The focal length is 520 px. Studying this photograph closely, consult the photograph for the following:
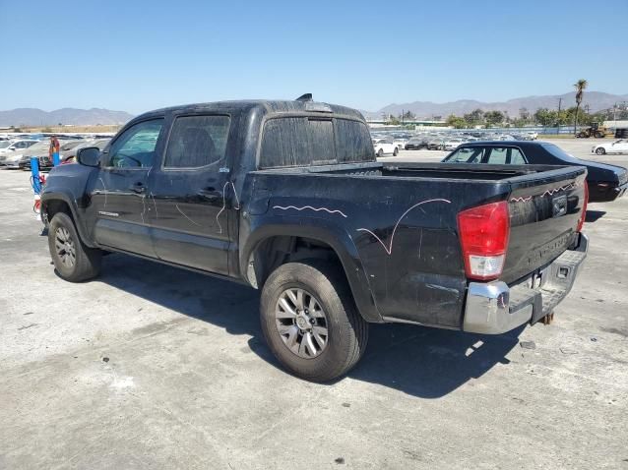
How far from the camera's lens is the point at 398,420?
10.6 ft

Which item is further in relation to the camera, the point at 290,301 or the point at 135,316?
the point at 135,316

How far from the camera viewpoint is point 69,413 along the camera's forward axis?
3.34 m

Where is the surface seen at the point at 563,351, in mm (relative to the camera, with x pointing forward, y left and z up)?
(4227, -2036, -952)

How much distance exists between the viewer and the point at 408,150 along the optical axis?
4562 cm

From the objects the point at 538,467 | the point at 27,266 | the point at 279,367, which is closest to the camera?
the point at 538,467

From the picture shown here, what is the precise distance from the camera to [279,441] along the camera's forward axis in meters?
3.02

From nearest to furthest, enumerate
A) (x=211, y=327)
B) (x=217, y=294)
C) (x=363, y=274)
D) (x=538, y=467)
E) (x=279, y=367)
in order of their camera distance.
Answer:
(x=538, y=467), (x=363, y=274), (x=279, y=367), (x=211, y=327), (x=217, y=294)

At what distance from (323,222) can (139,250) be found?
2.45 meters

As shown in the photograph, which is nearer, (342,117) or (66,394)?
(66,394)

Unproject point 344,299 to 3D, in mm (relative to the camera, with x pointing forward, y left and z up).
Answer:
(3506, -203, -436)

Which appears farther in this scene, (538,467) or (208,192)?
(208,192)

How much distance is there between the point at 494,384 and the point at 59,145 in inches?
953

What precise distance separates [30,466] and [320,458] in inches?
62.2

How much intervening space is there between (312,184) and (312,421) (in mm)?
1537

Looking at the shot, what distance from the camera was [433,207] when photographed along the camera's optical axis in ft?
9.71

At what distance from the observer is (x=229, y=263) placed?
4.16m

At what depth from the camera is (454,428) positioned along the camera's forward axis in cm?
313

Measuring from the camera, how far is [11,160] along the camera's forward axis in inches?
1037

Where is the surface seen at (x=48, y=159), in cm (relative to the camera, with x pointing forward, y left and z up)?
(2295, 1175, 334)

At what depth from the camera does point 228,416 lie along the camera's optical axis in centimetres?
329

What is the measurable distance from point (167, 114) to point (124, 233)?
131cm

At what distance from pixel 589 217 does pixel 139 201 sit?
926 cm
